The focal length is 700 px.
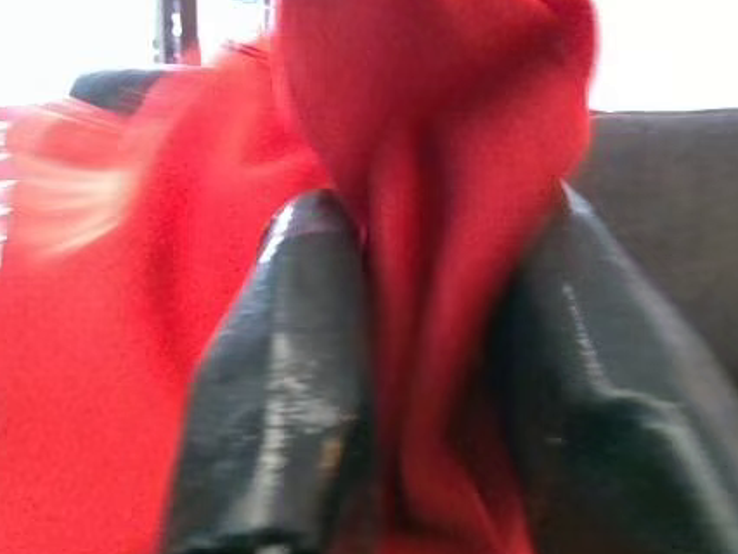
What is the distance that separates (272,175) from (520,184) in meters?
0.056

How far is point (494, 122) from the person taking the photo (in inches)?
2.54

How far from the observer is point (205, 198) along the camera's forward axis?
0.114m

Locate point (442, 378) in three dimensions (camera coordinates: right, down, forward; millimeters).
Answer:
(7, 10, 70)

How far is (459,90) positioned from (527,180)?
0.011 metres

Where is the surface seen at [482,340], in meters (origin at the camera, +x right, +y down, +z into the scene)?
(0.011, 0.006, 0.068)

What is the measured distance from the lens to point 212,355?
6.2 cm

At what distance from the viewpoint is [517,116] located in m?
0.064

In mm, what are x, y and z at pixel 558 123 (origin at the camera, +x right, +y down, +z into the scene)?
(18, -14, 65)

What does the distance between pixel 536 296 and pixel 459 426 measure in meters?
0.019

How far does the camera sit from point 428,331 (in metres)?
0.068

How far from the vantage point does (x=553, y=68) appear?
65 mm

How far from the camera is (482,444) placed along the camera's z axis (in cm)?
7.3

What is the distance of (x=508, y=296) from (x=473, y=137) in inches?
0.60

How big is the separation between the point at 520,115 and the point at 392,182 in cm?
1.4

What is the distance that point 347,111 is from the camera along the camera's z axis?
0.069 meters

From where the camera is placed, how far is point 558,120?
6.5 centimetres
